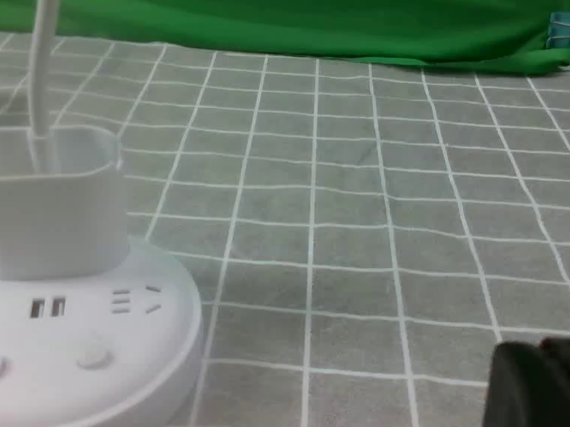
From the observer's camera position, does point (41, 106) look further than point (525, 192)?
No

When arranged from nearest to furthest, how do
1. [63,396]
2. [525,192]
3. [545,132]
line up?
[63,396]
[525,192]
[545,132]

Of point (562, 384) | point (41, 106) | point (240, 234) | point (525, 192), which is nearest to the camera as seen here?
point (562, 384)

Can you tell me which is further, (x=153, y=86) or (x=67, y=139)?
(x=153, y=86)

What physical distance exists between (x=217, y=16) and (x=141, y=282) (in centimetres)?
38.4

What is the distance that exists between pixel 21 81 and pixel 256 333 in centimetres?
34.1

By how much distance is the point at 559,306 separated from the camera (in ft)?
1.188

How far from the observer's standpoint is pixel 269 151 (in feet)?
1.593

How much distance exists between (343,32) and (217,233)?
1.007 feet

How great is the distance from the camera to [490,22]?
616 mm

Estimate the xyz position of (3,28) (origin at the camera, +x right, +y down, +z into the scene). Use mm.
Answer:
(-266, -175, 647)

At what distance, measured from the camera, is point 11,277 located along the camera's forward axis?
31.1 centimetres

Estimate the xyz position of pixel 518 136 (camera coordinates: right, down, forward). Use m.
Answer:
(0.181, -0.060, 0.524)

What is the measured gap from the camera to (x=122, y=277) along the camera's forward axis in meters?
0.320

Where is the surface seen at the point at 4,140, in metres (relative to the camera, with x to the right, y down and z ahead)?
(-0.127, -0.033, 0.310)

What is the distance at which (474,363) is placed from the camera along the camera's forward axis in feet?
1.070

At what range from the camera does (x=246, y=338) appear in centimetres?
33.1

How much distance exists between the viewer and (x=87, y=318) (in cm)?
29.7

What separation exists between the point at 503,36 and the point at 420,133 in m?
0.168

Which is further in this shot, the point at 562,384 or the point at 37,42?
the point at 37,42

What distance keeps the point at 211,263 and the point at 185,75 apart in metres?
0.259

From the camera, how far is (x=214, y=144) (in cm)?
49.0

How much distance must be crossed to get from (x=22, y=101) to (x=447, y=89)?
13.81 inches
